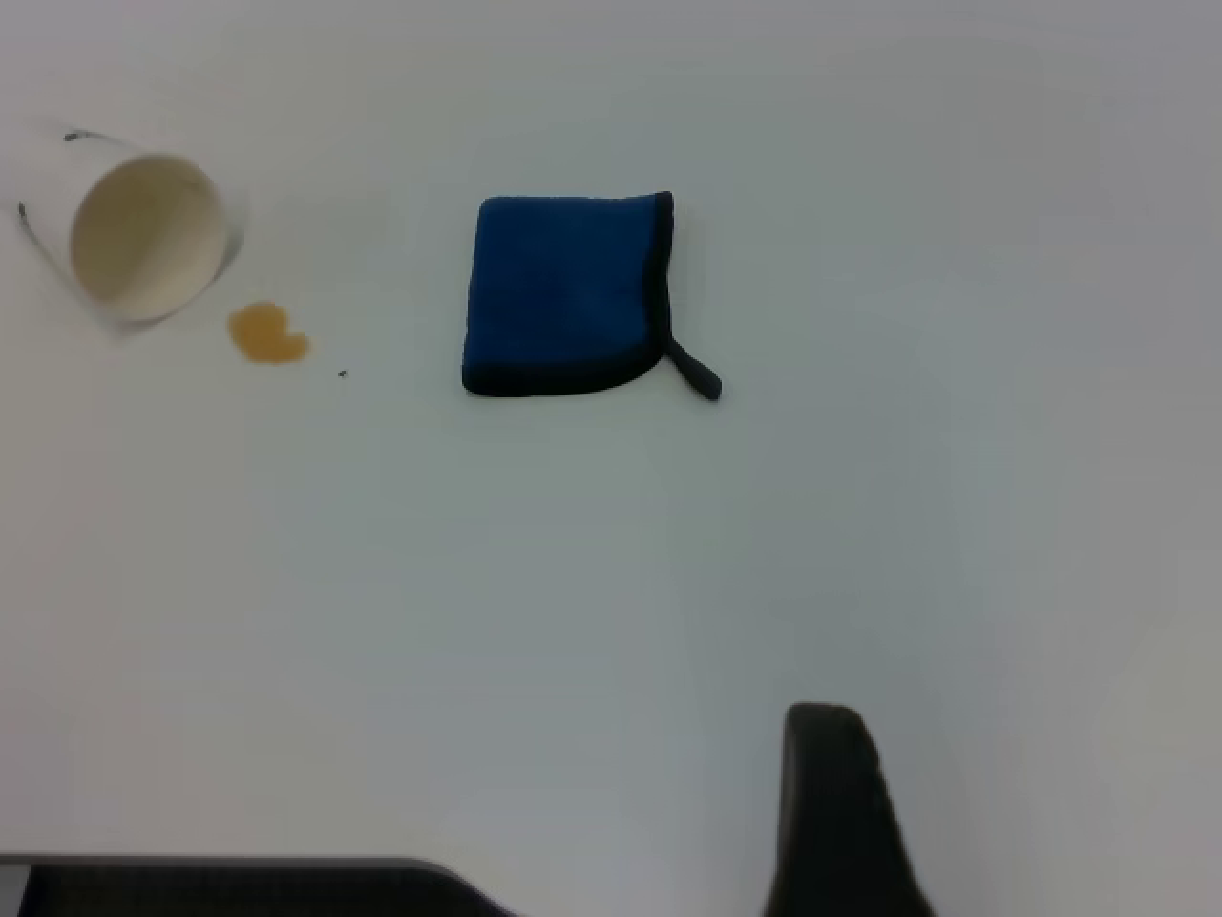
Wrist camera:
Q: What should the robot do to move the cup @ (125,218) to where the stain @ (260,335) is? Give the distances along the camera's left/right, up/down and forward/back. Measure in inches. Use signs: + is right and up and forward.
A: [2.8, -2.4, 0.1]
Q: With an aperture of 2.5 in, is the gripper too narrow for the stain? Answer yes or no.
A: no
